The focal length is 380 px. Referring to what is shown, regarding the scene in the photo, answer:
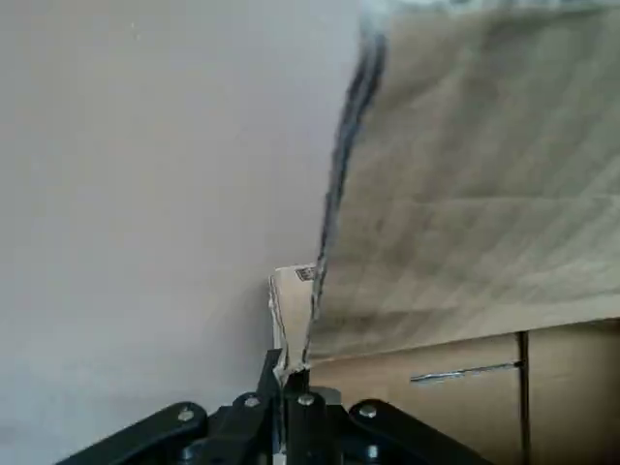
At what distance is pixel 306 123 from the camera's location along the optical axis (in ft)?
1.155

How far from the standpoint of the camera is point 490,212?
0.101 meters

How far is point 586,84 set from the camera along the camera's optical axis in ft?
0.253

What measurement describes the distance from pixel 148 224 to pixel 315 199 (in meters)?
0.162

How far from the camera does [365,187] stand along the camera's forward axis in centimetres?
8.7

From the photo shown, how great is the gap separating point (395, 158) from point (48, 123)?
0.383m

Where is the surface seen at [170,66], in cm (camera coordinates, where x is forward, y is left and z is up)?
(34.5, 13.0, 15.5)

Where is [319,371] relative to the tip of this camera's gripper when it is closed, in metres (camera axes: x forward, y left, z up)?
(0.120, -0.014, -0.046)

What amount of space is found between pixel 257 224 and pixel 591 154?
0.295 metres

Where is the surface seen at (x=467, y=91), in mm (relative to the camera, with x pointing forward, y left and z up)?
(75, -31, 29)

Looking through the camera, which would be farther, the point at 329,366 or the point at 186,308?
the point at 186,308

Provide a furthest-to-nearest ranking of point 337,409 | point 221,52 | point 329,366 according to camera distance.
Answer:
1. point 221,52
2. point 329,366
3. point 337,409

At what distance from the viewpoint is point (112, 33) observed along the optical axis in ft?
1.119

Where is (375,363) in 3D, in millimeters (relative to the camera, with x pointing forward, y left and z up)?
(281, -48, -97)

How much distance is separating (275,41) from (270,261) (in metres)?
0.205

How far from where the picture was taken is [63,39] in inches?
13.41

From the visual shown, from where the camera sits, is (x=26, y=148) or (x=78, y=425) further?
(x=78, y=425)

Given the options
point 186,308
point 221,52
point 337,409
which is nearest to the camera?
point 337,409

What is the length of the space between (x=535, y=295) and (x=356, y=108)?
0.107m

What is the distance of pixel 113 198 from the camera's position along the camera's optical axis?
356 millimetres

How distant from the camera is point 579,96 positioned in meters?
0.079

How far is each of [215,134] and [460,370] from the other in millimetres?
295

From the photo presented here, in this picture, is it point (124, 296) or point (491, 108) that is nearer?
point (491, 108)

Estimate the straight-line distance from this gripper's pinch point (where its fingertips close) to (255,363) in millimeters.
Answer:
235

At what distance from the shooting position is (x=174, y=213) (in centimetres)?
35.8

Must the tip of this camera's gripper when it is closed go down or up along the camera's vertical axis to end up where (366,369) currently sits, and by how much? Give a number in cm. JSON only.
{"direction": "down", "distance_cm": 4.7}

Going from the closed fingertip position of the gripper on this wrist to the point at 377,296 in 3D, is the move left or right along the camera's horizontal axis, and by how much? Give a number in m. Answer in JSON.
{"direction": "right", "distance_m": 0.030}
